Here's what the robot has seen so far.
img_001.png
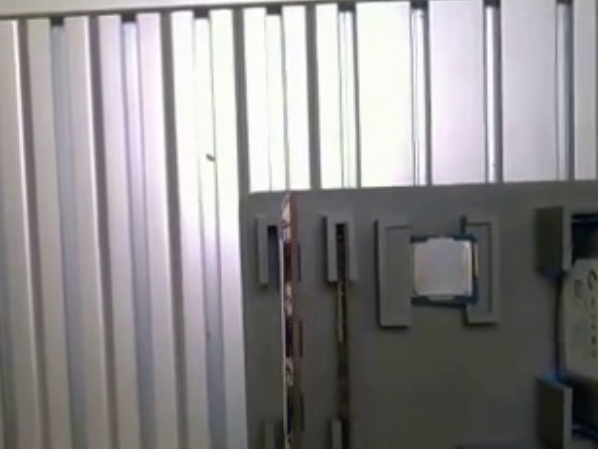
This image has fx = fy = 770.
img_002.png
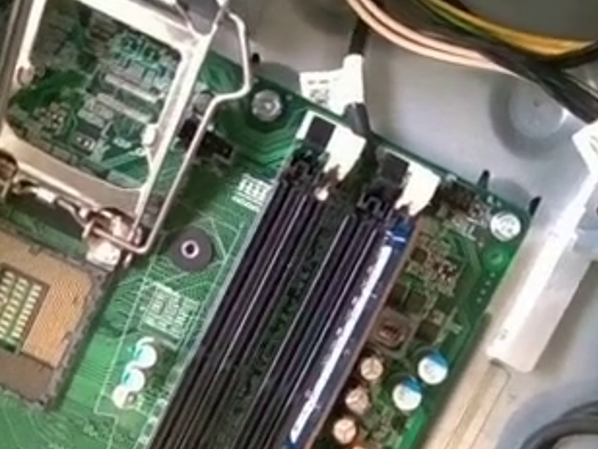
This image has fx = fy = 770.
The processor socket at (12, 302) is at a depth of 21 centimeters.
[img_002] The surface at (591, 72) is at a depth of 22 centimeters.
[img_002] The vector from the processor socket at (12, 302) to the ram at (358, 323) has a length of 10 centimeters.
